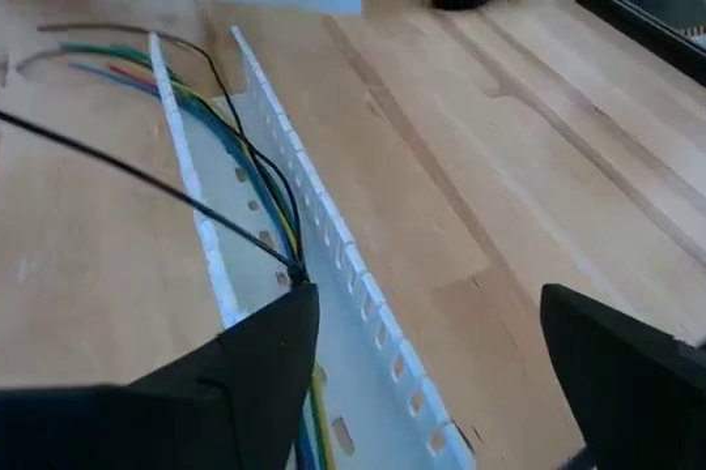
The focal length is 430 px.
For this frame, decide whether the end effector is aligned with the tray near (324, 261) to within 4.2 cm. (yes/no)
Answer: no
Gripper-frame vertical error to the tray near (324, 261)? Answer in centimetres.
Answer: 3.0 cm down
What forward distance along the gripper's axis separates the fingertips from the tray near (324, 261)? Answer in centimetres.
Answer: 9.4 cm
